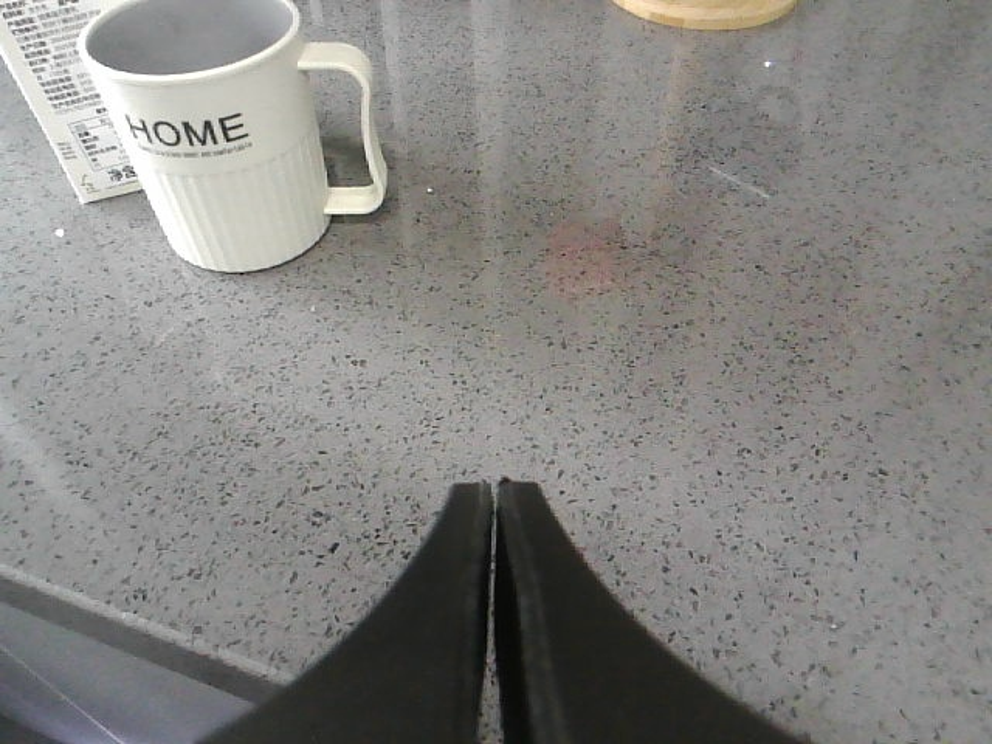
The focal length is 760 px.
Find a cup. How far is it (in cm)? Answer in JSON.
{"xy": [202, 78], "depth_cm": 27.7}
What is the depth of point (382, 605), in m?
0.079
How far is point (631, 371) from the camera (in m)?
0.306
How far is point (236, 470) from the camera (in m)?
0.279
